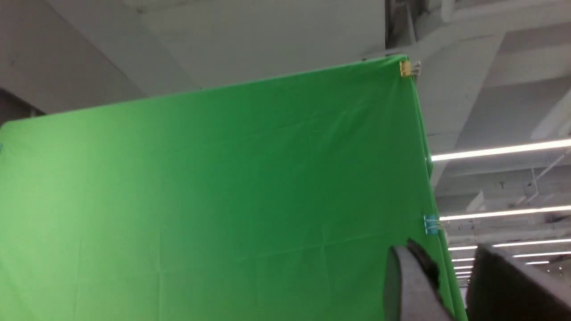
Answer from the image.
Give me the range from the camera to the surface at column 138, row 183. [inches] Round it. approx. 16 in
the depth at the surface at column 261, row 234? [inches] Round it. approx. 14 in
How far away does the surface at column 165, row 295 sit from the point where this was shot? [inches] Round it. approx. 14 in
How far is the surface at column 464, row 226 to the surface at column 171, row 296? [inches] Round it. approx. 169 in
